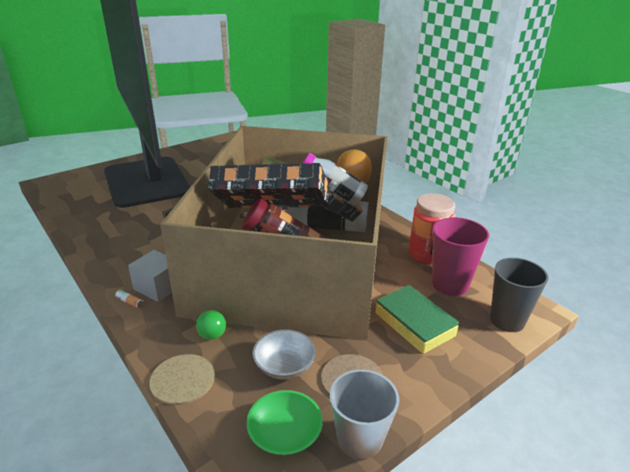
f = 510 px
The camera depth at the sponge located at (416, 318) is 75.7cm.
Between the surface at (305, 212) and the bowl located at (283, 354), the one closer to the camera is the bowl located at (283, 354).
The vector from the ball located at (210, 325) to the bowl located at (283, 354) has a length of 11.3cm.
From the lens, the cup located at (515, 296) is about 73.2cm away.
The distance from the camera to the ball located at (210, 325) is 72.8cm.
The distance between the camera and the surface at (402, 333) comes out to 75.9cm.
